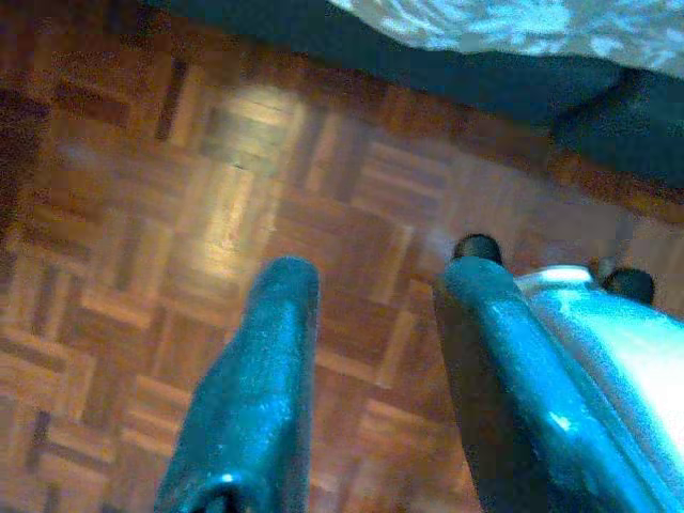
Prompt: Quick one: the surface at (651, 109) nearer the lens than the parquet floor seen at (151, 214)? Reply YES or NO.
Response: YES.

